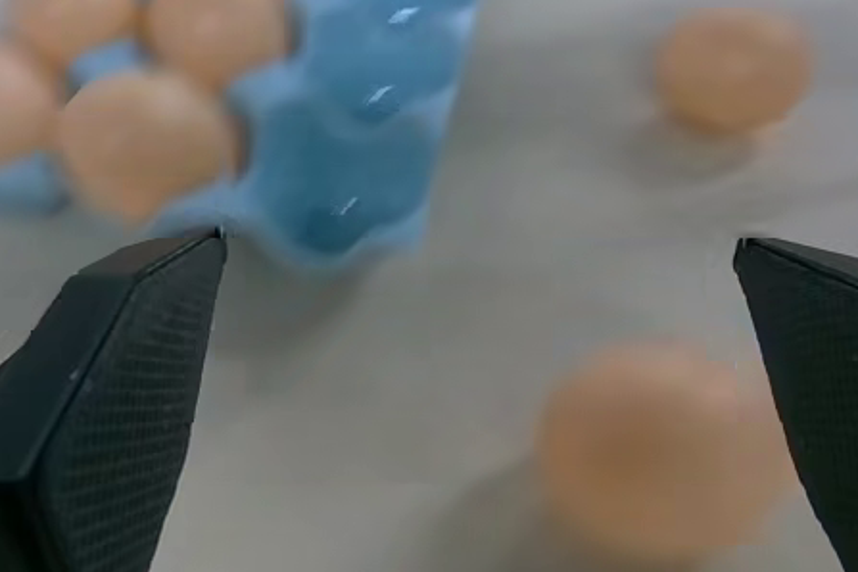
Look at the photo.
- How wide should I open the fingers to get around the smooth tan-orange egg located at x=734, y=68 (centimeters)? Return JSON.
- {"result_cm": 4.5}
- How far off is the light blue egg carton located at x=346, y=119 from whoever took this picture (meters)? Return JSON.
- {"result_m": 0.200}
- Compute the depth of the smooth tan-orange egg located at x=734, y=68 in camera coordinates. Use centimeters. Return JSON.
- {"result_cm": 22.3}
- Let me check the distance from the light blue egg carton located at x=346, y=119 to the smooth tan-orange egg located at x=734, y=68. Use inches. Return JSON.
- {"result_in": 4.6}
